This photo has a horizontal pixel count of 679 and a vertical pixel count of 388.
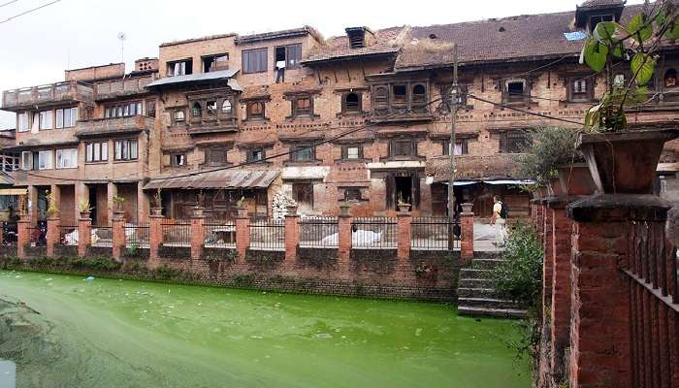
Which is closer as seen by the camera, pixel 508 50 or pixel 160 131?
pixel 508 50

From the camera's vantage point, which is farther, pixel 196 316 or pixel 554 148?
pixel 196 316

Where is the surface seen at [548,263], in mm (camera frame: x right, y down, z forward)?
(2803, 930, 6176)

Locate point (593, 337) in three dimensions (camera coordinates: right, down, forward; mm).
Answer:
(1550, 874, 2814)

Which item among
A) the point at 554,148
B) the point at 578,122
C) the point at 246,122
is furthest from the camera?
the point at 246,122

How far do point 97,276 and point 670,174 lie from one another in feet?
82.4

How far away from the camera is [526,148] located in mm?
20891

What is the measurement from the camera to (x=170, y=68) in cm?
3017

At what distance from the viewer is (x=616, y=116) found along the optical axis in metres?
2.75

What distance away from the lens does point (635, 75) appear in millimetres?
2723

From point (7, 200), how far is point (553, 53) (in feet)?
124

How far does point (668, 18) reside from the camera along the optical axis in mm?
2404

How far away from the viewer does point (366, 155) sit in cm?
2512

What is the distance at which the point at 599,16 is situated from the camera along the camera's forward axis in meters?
22.5

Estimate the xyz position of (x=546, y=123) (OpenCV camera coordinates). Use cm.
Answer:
(971, -330, 2159)

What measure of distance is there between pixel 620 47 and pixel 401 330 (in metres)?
9.89

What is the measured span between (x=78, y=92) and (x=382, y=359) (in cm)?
2934

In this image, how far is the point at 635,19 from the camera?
2453mm

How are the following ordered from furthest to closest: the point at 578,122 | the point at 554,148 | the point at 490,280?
the point at 578,122, the point at 490,280, the point at 554,148

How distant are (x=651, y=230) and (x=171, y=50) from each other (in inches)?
1247

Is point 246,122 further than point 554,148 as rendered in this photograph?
Yes

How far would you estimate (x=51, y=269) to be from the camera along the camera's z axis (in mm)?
21094

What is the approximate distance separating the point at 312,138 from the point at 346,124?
2.14 m
